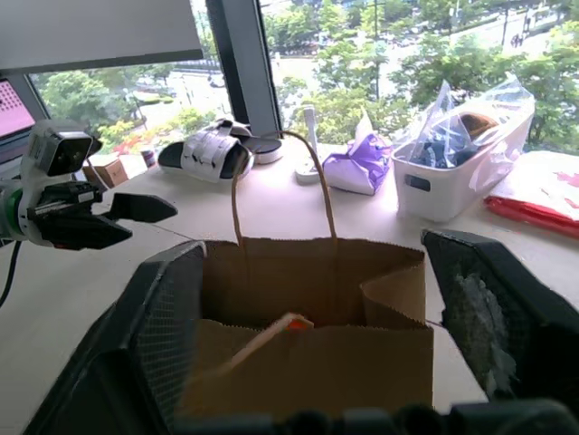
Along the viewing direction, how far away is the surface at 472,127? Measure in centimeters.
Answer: Close to 51.2 cm.
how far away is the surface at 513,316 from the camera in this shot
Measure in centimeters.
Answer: Around 6.4 cm.
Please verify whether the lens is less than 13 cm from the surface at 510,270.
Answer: yes
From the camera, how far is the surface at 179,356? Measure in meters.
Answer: Around 0.078 m.
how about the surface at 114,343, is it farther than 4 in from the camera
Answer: no
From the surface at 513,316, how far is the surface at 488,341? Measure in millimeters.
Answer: That's roughly 10 mm.
